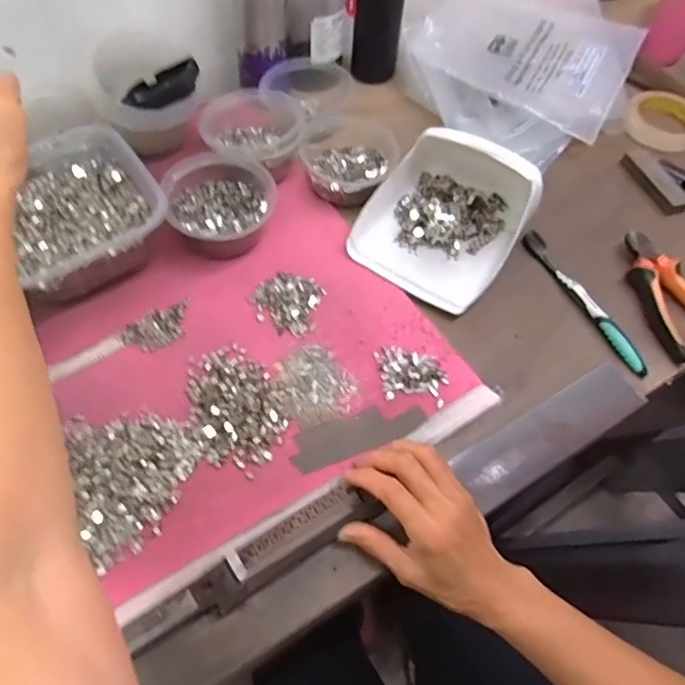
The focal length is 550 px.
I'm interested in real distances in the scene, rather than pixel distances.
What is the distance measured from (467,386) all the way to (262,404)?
187 mm

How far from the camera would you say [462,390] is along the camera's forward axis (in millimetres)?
514

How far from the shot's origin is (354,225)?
0.597m

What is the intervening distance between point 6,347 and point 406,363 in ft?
1.098

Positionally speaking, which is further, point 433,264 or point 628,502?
point 628,502

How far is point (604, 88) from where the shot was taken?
716 mm

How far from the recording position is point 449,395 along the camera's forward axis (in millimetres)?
510

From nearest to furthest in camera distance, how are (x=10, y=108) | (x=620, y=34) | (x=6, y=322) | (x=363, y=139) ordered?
(x=6, y=322), (x=10, y=108), (x=363, y=139), (x=620, y=34)

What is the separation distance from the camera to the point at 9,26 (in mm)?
543

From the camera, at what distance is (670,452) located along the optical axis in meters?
0.948

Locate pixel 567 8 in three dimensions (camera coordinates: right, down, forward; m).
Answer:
(0.323, -0.483, 0.780)

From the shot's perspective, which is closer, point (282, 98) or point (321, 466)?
point (321, 466)

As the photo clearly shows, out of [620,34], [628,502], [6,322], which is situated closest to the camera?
[6,322]

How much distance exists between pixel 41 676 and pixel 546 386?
0.448m

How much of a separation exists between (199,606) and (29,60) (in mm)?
580

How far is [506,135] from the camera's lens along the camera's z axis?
27.62 inches

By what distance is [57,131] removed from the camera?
2.097 feet

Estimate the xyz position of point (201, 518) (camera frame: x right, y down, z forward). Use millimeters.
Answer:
(-114, 139, 446)

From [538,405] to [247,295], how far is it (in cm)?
29.6

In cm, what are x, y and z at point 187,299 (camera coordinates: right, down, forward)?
(-15.6, -4.4, 54.4)

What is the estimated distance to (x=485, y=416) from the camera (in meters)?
0.509

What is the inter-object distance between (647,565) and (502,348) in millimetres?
315

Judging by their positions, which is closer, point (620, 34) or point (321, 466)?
point (321, 466)
